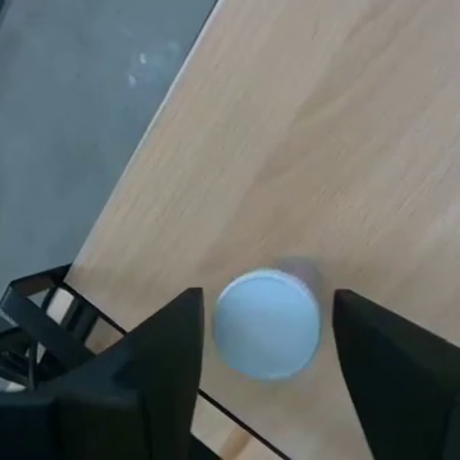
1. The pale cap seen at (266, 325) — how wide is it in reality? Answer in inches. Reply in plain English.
To fit around the pale cap seen at (266, 325), the fingers should spread 1.0 in.
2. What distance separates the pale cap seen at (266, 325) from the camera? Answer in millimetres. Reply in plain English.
Relative to the camera, the pale cap seen at (266, 325) sits at a depth of 96 mm.
